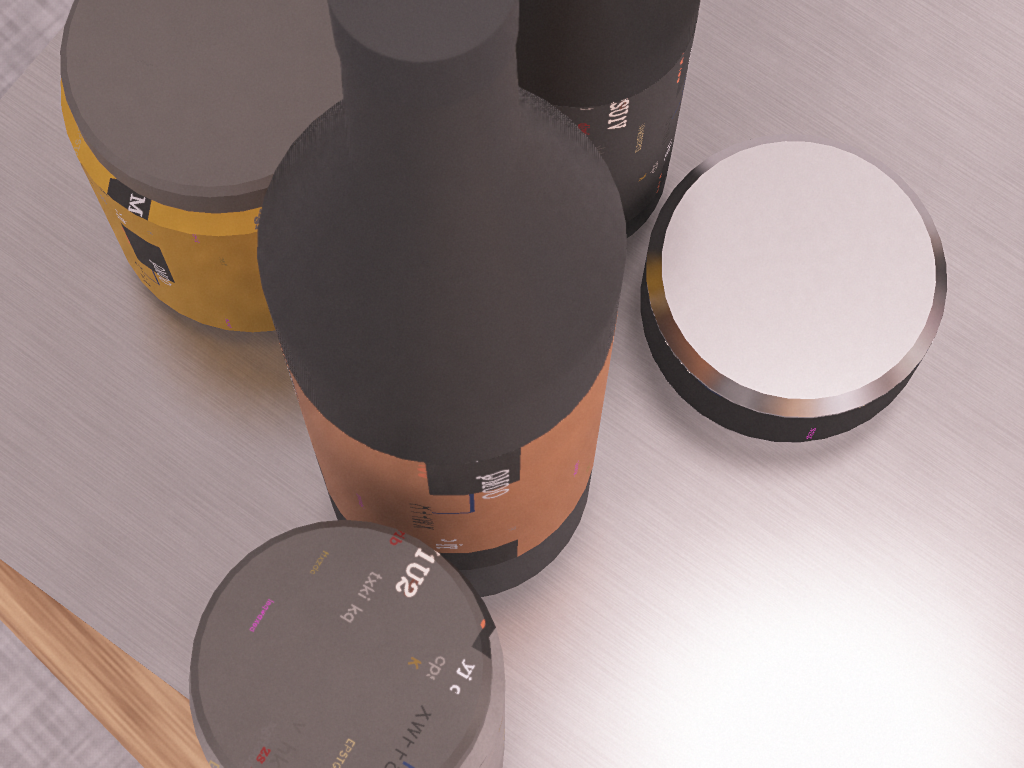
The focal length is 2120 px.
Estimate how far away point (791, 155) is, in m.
0.604
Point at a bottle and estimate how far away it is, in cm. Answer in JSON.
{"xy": [446, 288], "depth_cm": 39.5}
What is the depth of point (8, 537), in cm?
60.7
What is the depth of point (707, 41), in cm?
65.3
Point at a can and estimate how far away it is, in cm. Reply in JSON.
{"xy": [792, 287], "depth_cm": 59.3}
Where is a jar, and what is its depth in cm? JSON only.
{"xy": [194, 133], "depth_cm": 53.0}
